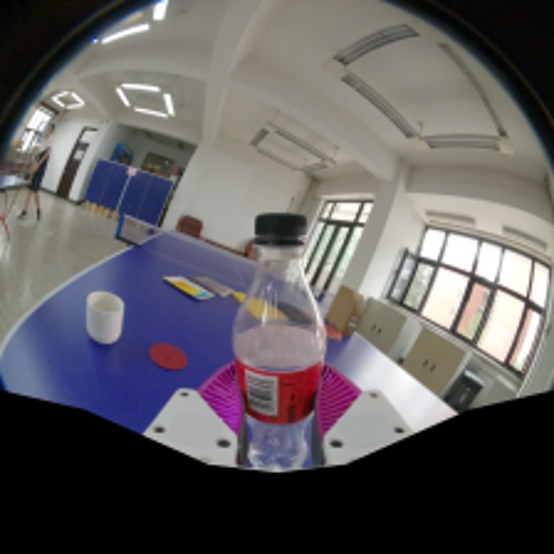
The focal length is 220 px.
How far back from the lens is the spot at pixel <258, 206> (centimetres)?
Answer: ~650.0cm
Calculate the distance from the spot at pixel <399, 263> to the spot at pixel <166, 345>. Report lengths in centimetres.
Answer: ~437.6cm
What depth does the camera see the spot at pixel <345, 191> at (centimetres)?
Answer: ~523.1cm
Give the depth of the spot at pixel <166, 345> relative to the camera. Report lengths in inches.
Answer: ~18.0in
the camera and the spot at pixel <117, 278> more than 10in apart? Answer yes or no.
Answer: yes
